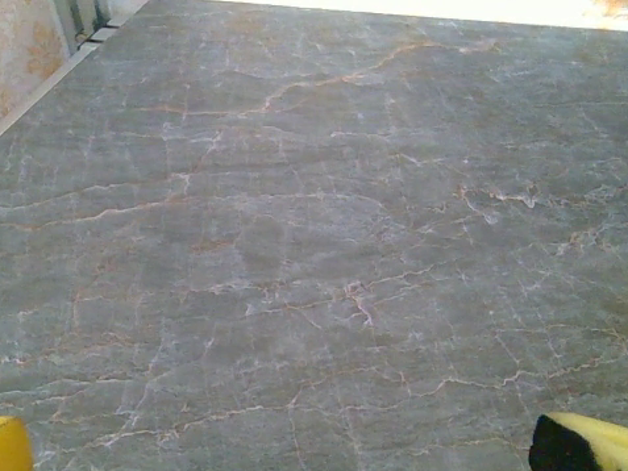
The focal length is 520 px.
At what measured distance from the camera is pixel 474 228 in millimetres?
249

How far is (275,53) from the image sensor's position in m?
0.374

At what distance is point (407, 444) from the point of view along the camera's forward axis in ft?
0.567

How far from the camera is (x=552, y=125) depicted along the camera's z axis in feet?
1.033

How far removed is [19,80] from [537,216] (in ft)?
1.271

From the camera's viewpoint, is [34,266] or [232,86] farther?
[232,86]

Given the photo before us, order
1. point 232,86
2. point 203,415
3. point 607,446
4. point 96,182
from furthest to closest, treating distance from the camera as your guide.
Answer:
point 232,86 > point 96,182 > point 203,415 > point 607,446

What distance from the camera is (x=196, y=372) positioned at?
0.614ft

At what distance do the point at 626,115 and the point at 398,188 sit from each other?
0.161 meters

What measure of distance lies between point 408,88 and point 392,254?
15.0 cm

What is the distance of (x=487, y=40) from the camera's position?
15.59 inches

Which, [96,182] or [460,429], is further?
[96,182]

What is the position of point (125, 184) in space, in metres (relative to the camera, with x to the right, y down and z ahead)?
(-0.099, -0.027, 0.264)

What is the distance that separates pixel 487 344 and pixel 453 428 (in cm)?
4.0

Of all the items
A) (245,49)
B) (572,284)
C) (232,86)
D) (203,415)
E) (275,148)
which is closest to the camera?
(203,415)

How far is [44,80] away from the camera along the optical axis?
1.395 ft

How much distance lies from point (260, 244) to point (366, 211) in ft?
0.182

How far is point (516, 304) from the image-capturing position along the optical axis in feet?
0.715

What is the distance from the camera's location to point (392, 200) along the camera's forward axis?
26.1cm

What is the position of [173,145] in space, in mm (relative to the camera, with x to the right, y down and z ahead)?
(-80, -51, 290)

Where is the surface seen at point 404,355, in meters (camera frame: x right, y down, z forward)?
(0.034, 0.045, 0.197)

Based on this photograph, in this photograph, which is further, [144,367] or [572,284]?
[572,284]

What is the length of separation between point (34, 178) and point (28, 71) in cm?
19.3
